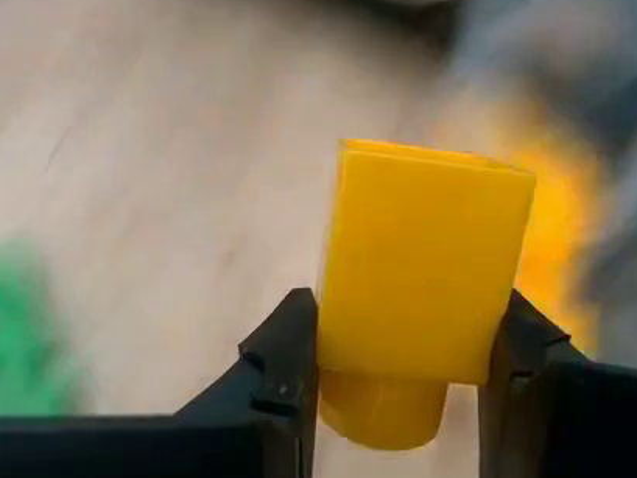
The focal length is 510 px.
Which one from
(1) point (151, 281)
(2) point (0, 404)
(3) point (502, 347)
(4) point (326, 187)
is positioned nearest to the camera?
(3) point (502, 347)

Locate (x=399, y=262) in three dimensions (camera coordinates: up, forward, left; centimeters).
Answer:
(-0.4, 8.7, -1.4)

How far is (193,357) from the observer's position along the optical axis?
29.6 centimetres

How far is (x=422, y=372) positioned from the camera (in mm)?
89

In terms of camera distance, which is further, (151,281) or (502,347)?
(151,281)

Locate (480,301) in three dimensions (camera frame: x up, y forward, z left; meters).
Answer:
(-0.011, 0.087, -0.027)

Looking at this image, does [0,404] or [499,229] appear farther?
[0,404]

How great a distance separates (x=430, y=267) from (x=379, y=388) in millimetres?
24

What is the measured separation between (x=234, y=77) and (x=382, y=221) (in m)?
0.315

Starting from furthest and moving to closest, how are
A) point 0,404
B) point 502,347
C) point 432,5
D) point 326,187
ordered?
1. point 432,5
2. point 326,187
3. point 0,404
4. point 502,347

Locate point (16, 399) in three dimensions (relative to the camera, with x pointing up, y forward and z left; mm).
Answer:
(-85, 261, 161)

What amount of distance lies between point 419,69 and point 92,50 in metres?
0.255

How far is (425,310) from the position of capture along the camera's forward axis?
8.7 centimetres

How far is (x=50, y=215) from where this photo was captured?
0.982 ft

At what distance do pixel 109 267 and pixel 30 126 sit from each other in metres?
0.107

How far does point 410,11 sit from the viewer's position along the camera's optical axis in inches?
16.78

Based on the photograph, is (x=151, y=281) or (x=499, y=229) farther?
(x=151, y=281)

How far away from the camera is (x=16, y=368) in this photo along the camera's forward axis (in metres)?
0.266

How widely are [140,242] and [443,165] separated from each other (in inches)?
10.29

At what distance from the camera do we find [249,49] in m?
0.381

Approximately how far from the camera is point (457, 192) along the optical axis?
0.084 metres

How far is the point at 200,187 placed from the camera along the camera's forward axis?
33.3cm
